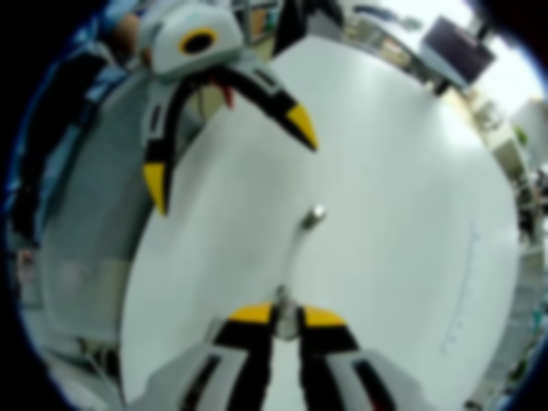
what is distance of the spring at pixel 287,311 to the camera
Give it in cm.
9.9

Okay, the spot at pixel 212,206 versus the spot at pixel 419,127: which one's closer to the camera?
spot at pixel 212,206

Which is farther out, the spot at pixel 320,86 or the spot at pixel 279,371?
spot at pixel 320,86

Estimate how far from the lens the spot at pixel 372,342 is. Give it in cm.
19.0

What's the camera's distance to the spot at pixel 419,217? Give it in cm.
23.3

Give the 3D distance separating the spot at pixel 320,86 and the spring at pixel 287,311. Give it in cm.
37.6

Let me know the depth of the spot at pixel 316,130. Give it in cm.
25.6

